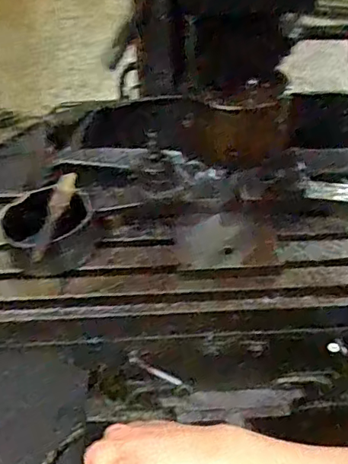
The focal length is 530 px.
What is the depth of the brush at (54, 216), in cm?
62.1
